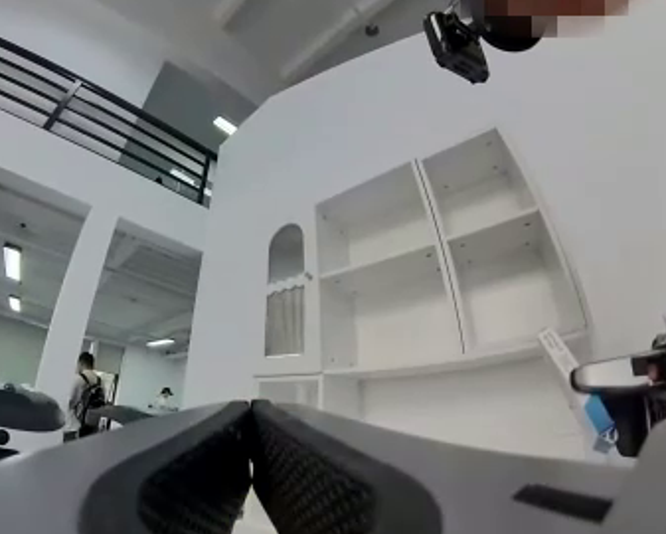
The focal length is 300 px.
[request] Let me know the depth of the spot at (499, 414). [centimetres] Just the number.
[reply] 85.8
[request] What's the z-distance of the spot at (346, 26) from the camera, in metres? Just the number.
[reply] 3.920
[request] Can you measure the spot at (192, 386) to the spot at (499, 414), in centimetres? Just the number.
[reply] 173.9
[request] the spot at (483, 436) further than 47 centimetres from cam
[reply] yes
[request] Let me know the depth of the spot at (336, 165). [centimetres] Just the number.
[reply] 164.7
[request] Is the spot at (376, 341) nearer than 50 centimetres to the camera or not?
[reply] no
